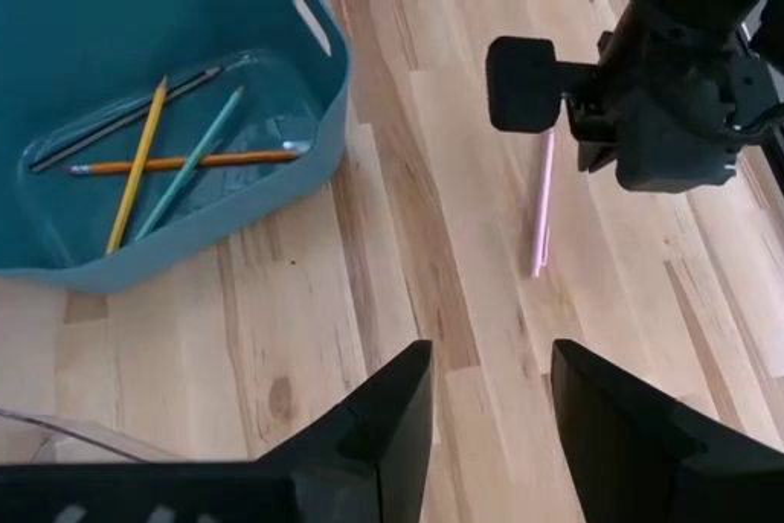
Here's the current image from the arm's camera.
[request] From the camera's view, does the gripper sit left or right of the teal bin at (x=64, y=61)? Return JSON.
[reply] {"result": "right"}
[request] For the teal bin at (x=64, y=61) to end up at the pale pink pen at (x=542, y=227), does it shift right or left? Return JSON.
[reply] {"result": "right"}
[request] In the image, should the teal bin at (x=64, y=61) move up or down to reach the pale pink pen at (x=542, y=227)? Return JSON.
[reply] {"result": "down"}
